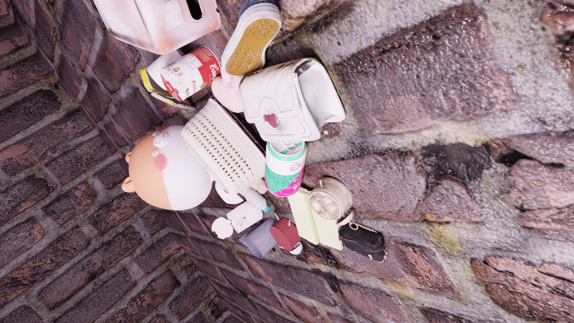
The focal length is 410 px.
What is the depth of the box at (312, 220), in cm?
103.5
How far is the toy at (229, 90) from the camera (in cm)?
95.2
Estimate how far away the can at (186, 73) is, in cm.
97.3
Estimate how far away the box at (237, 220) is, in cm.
132.6
